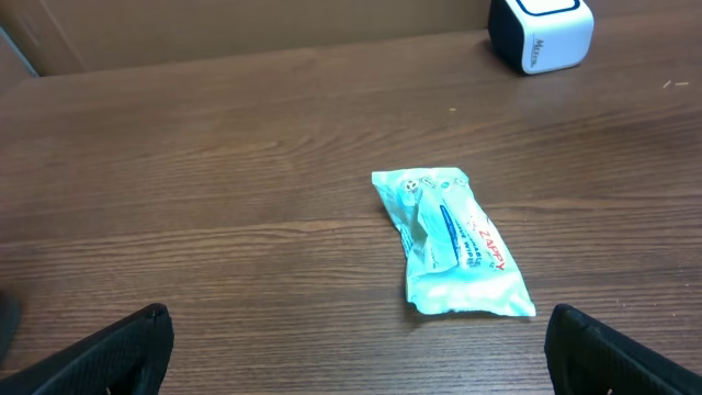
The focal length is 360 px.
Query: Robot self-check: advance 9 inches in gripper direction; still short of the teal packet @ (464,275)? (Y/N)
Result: N
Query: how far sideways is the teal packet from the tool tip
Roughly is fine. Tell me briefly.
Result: 3 inches to the right, more or less.
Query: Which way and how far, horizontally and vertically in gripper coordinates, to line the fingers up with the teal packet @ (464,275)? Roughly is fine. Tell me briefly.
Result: It's 3 inches to the right and 3 inches down.
